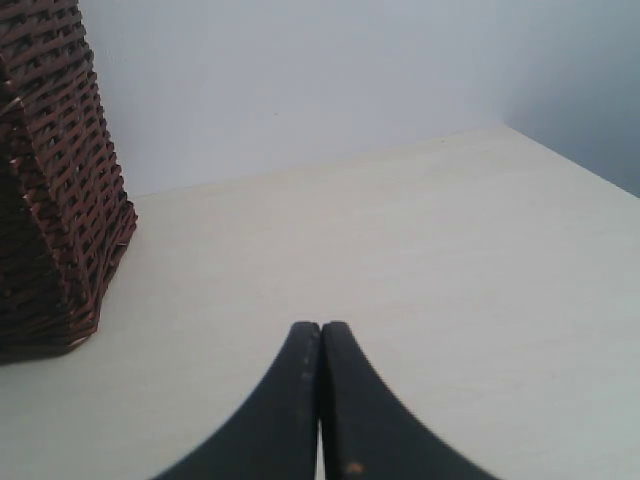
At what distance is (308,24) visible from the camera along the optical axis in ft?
1.834

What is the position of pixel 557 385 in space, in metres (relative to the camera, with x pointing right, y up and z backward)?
(0.152, -0.103, -0.316)

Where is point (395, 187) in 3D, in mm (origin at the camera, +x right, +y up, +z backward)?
(89, 42, -566)

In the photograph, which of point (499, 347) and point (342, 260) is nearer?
point (499, 347)

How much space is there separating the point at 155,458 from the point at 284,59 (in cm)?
43.4

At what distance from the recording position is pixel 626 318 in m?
0.358

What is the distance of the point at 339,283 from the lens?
431mm

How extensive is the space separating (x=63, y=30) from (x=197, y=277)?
0.237m

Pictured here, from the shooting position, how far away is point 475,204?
51.4cm

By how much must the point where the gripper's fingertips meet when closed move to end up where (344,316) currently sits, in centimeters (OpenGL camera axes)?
(2.1, -4.2, -27.4)

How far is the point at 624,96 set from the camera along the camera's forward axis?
2.220 feet

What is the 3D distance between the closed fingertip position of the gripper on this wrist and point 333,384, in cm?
3.2

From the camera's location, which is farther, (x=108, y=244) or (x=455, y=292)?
(x=108, y=244)

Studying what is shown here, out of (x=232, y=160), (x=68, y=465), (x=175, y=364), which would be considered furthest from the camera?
(x=232, y=160)

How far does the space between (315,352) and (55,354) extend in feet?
1.226

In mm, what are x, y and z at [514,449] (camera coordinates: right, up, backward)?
(112, -129, -283)

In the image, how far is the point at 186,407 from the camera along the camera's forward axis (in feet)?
1.107

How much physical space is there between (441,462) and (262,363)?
31.2cm

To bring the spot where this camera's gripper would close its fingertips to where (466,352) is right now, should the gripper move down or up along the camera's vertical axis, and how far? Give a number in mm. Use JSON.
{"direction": "down", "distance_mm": 59}

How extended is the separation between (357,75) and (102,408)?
44.5cm

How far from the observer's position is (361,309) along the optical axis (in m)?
0.398

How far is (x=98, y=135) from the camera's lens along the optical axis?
1.523ft

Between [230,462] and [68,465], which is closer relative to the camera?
[230,462]

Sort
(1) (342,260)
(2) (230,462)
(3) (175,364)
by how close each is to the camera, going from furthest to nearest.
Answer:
(1) (342,260) > (3) (175,364) > (2) (230,462)

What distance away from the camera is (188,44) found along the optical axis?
54.7 cm

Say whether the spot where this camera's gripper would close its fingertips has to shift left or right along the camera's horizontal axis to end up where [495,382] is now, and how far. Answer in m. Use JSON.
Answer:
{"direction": "right", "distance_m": 0.116}

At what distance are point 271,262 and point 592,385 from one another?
10.85 inches
